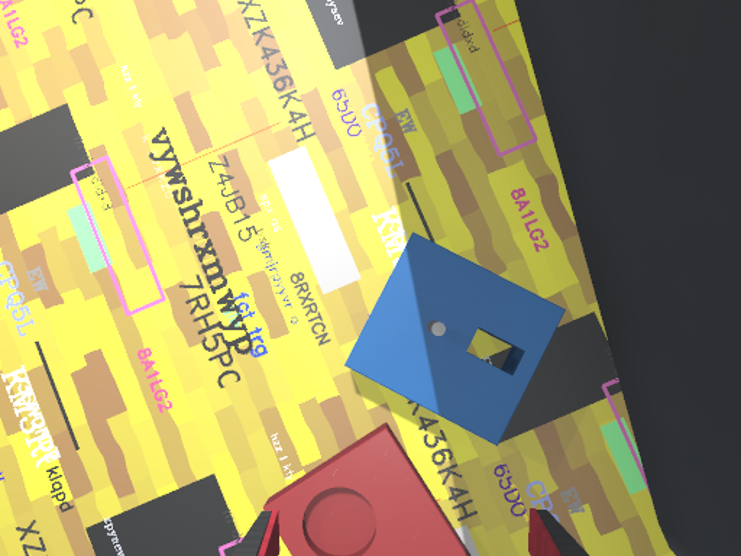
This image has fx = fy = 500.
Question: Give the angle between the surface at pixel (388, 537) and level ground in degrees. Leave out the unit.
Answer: 0

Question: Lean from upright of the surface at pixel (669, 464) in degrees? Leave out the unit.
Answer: 0

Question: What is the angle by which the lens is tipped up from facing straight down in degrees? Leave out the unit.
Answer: 3

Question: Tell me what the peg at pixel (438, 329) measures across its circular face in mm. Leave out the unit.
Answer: 5

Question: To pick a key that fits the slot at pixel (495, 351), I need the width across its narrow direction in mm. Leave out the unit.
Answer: 12

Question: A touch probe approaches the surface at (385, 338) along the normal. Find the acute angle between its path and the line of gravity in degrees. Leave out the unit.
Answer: 0

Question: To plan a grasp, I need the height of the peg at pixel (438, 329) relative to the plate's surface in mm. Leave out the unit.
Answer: 20

